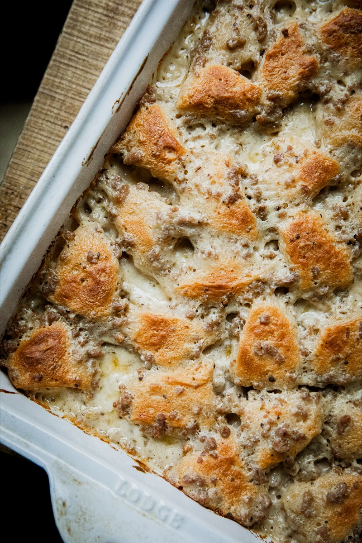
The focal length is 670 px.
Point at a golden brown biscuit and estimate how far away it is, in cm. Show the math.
Pixel: (220, 481)
Opposite edges: (185, 455), (266, 515)
Size in the image = √((266 - 185)² + (515 - 455)²) = 101 px
Physical size ≈ 6.0 cm
Distance = focal length × physical size / size in the image = 670 × 6.0 / 101 = 39.8 cm
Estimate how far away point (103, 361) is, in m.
0.423
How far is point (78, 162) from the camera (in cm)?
38.9
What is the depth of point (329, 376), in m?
0.403
